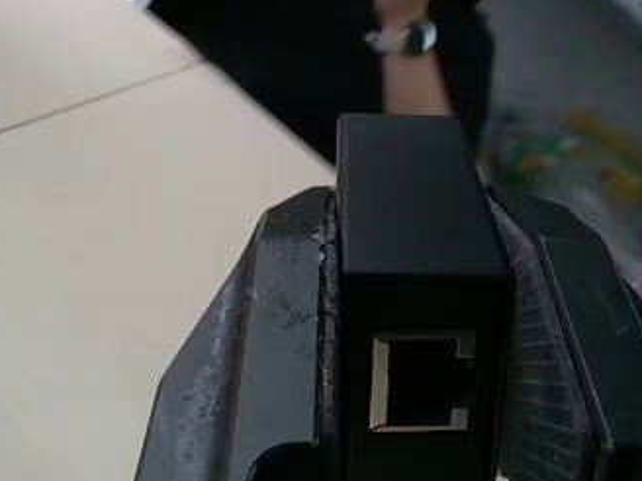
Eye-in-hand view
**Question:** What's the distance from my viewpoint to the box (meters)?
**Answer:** 0.077 m

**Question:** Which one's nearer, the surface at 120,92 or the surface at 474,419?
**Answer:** the surface at 474,419

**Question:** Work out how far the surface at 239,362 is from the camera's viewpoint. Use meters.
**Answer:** 0.066 m

